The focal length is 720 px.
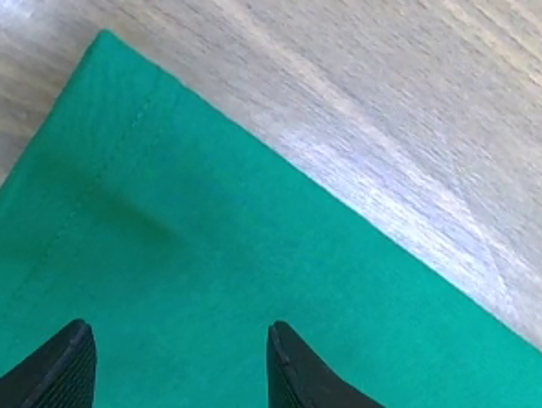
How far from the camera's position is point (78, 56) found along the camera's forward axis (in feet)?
0.555

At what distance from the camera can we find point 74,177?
170 millimetres

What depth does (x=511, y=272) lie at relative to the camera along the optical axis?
0.704 feet

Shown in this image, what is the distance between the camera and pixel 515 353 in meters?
0.214

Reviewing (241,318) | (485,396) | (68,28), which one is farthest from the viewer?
(485,396)

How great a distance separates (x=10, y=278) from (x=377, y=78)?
0.106m

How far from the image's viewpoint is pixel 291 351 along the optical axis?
12.2cm

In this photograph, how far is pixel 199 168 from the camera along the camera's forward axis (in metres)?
0.177

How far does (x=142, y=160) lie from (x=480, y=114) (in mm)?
93

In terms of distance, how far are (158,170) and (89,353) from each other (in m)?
0.058

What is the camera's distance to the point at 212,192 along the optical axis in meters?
0.180

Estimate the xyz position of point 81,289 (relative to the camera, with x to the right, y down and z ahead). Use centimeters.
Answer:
(-4.8, 2.2, 17.7)

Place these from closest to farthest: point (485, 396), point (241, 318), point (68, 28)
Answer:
1. point (68, 28)
2. point (241, 318)
3. point (485, 396)

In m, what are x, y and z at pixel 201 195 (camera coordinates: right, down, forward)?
(-0.018, -0.002, 0.179)

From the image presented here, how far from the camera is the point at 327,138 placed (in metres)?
0.191

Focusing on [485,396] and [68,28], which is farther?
[485,396]

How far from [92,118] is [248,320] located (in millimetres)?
67

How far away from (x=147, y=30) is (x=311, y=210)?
61 millimetres

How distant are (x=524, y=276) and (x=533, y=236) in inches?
0.48

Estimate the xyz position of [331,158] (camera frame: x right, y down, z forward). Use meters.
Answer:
(0.015, -0.012, 0.192)

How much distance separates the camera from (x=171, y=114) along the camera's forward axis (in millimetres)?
173

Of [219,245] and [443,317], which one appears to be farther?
[443,317]

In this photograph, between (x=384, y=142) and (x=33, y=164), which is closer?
(x=33, y=164)
